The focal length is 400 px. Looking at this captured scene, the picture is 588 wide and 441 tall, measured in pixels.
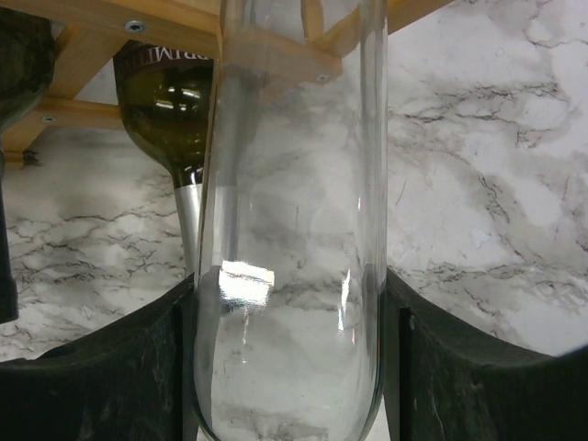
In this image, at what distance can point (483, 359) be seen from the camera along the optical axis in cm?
5.9

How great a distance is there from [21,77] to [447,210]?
0.270m

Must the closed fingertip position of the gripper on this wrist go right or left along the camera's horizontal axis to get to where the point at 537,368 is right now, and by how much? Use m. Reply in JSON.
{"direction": "right", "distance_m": 0.026}

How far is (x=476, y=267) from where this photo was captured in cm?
29.8

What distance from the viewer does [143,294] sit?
0.981ft

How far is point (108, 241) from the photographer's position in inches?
11.90

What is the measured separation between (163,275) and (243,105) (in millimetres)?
204

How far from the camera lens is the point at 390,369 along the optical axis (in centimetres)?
10.6

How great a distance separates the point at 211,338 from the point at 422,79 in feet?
0.886

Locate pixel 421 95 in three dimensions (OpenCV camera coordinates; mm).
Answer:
(100, -98, 308)

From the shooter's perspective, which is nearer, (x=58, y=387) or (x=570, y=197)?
(x=58, y=387)

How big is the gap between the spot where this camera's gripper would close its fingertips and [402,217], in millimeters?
174

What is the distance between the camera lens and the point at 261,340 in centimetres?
11.8

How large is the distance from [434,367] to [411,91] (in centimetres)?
27.9

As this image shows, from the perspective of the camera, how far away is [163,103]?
0.201 m

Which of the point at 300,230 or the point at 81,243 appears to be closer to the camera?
the point at 300,230

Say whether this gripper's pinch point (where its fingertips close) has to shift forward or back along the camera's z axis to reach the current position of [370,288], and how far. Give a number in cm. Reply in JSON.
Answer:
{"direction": "back", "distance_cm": 2.2}

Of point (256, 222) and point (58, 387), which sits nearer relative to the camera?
point (58, 387)

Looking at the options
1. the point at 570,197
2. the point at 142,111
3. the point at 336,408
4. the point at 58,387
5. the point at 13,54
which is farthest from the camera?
the point at 570,197

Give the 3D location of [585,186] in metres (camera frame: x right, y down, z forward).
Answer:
(0.229, -0.026, 0.301)

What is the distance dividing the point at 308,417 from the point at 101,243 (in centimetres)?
23.9

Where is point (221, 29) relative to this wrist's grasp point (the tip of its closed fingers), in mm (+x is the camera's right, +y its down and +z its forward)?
(-29, -94, 6)

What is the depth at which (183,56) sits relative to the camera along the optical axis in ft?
0.632

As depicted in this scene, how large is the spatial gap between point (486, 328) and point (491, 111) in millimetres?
168

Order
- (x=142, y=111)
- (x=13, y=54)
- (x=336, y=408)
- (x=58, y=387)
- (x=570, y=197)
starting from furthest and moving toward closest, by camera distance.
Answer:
(x=570, y=197) → (x=142, y=111) → (x=13, y=54) → (x=336, y=408) → (x=58, y=387)

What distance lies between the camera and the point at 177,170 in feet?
0.706

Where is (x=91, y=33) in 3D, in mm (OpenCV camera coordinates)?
(-78, -72, 156)
